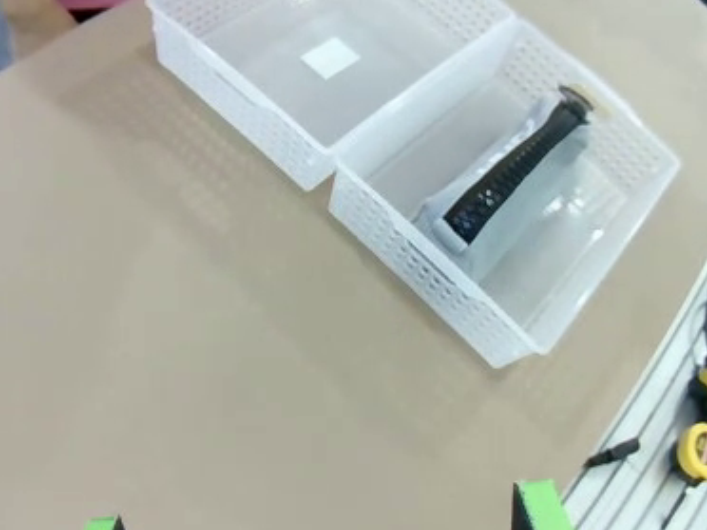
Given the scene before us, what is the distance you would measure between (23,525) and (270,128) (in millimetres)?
351

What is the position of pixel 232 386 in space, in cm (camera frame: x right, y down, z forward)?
(-8.7, 8.8, 48.7)

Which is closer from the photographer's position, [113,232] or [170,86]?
[113,232]

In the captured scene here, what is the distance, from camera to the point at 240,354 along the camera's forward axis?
49.9 centimetres

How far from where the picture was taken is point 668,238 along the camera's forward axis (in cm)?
67.9

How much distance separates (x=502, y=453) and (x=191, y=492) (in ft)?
0.79

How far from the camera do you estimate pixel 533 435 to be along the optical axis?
0.54 metres

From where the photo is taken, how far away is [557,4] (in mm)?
810

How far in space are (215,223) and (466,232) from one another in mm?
197

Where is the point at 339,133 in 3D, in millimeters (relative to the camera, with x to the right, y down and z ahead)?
(-11, -118, 614)

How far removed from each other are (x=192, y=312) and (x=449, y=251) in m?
0.20

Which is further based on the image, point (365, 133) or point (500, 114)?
point (500, 114)

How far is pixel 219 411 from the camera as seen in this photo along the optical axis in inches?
18.73

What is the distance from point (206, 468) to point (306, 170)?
0.807 ft

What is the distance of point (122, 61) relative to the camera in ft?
1.95

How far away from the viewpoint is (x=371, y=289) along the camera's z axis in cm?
55.3

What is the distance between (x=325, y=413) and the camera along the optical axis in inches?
19.57

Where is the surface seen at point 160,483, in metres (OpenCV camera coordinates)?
(-0.130, 0.149, 0.442)

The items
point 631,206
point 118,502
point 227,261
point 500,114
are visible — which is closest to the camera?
point 118,502

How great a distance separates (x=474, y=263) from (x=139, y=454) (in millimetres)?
292

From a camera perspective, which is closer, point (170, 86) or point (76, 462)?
point (76, 462)

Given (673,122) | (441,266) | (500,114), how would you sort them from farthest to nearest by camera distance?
(673,122) > (500,114) > (441,266)

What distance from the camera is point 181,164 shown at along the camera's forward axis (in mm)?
559
